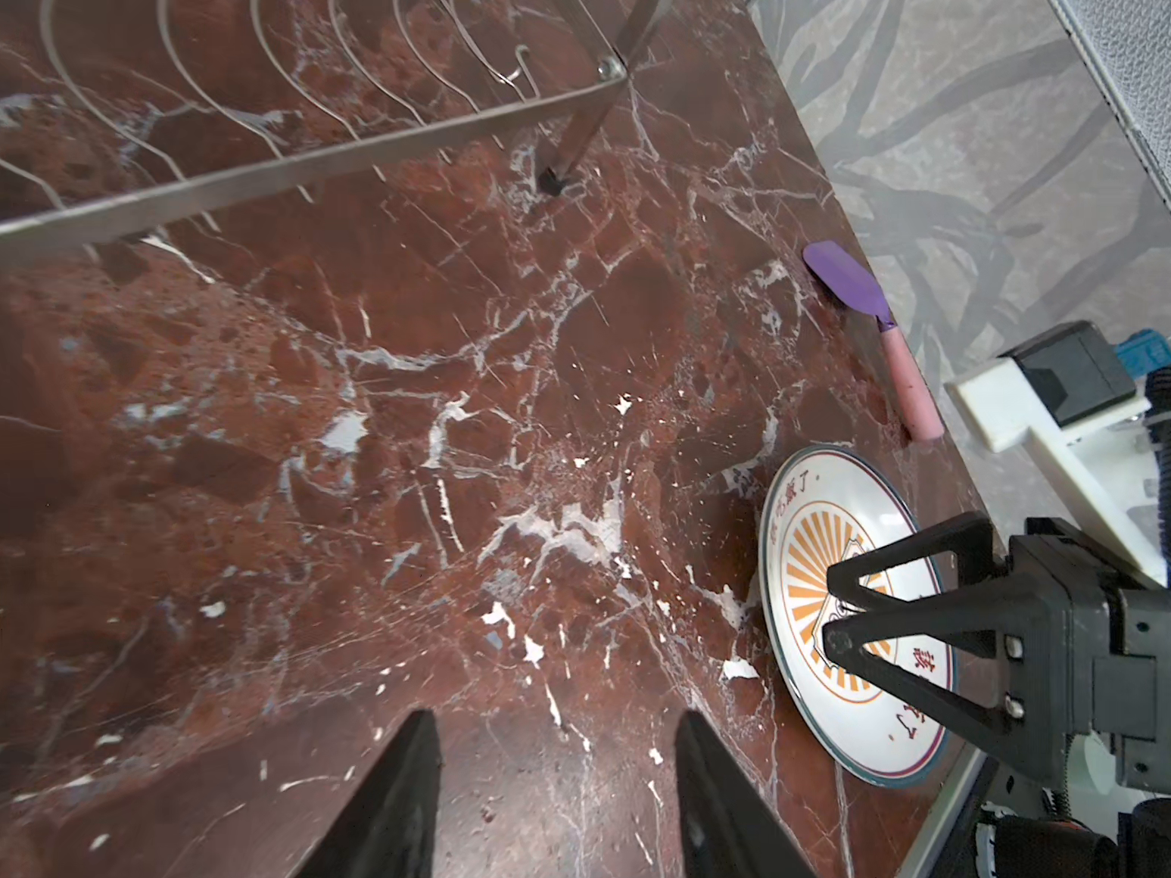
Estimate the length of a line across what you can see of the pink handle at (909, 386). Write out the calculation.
Real span ≈ 10.3 cm
Opposite edges: (887, 328), (930, 440)
Span in the image = √((930 − 887)² + (440 − 328)²) = 120 px
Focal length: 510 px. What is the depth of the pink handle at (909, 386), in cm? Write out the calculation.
Distance = focal length × real span / span in the image = 510 × 10.3 / 120 = 43.8 cm
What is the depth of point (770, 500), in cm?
31.5
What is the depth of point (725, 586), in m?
0.31
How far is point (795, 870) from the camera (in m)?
0.06
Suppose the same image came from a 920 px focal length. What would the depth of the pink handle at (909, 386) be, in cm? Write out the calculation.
Distance = focal length × real span / span in the image = 920 × 10.3 / 120 = 79.0 cm
